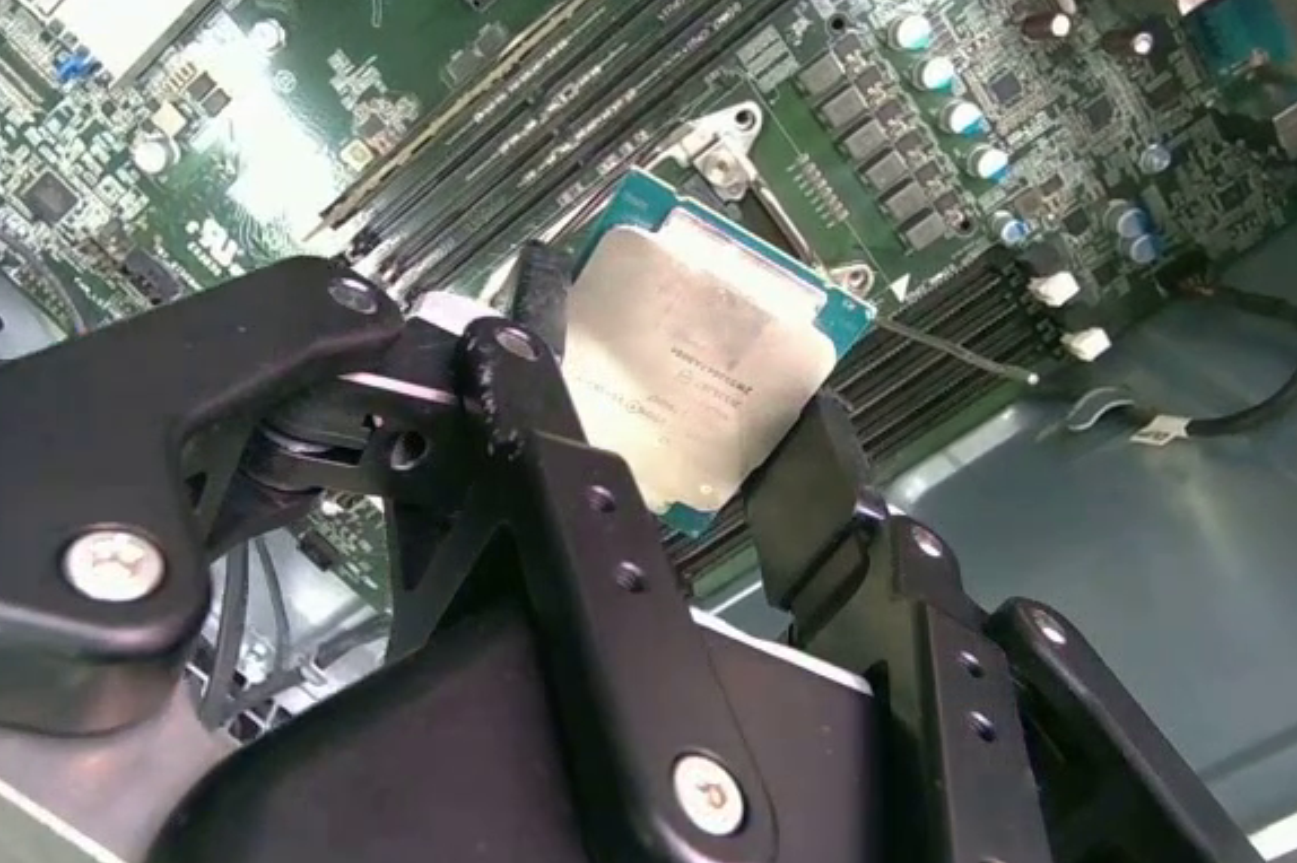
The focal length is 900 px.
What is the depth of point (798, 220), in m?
0.249
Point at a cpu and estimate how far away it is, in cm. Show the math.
Location: (712, 362)
Endpoints: (570, 290), (788, 428)
Apparent span = √((788 − 570)² + (428 − 290)²) = 258 px
Real span ≈ 4.2 cm
Depth = focal length × real span ÷ apparent span = 900 × 4.2 ÷ 258 = 14.7 cm
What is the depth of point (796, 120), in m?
0.237
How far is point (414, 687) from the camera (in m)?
0.067
